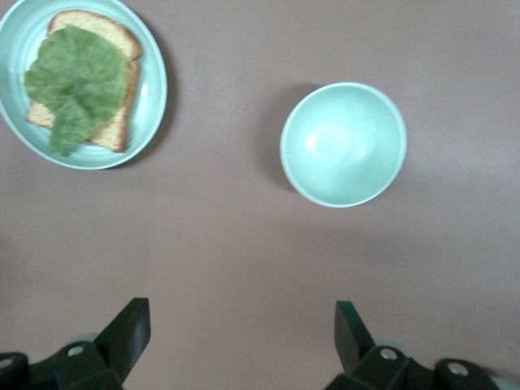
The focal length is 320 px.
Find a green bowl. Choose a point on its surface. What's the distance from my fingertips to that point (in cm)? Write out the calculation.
Where the fingertips would meet: pixel (242, 317), depth: about 16.4 cm
Green bowl: pixel (344, 141), depth: about 38.3 cm
Ahead = object depth - fingertip depth = 38.3 - 16.4 = 21.9 cm
Right of the fingertips: about 11.0 cm
Down from the fingertips: about -13.1 cm
Distance = sqrt(ahead^2 + right^2 + down^2) = sqrt(21.9^2 + 11.0^2 + (-13.1)^2) = 27.8 cm
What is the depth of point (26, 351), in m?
0.47
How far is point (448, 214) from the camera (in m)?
0.41
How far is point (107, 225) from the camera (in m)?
0.42
